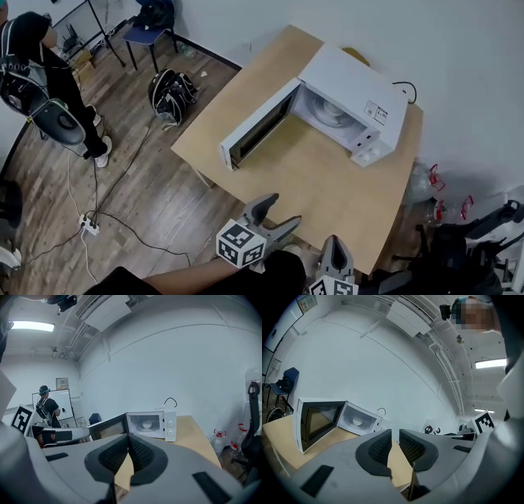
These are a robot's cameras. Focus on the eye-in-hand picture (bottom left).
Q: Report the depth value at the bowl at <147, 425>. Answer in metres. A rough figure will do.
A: Maybe 0.59 metres.
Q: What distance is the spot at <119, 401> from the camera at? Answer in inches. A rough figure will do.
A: Looks like 52 inches.
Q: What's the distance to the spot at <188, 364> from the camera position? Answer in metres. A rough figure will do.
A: It's roughly 0.69 metres from the lens.
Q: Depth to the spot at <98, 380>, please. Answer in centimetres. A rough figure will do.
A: 155 centimetres or so.
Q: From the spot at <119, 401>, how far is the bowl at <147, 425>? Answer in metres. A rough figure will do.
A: The distance is about 0.84 metres.
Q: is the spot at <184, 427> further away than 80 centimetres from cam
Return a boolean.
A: false
